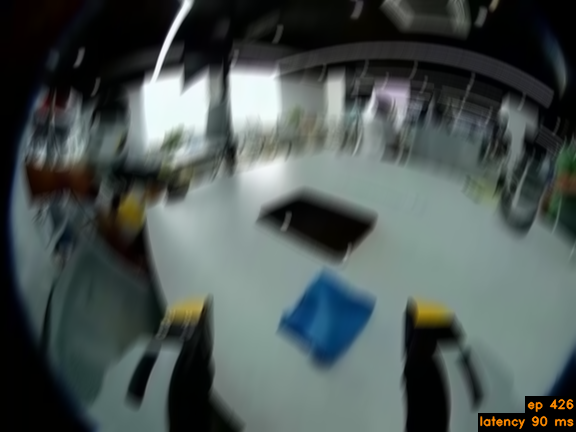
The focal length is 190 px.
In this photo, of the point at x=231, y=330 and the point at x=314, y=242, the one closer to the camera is the point at x=231, y=330.
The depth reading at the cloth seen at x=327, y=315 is 8 inches.
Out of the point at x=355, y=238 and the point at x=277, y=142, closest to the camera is the point at x=355, y=238.
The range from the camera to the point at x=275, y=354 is 7 inches.
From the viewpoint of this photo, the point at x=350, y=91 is 135 inches away.
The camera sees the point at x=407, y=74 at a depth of 154 inches.
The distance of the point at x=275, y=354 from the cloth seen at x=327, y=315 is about 3 inches.
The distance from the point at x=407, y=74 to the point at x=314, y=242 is 267 inches.
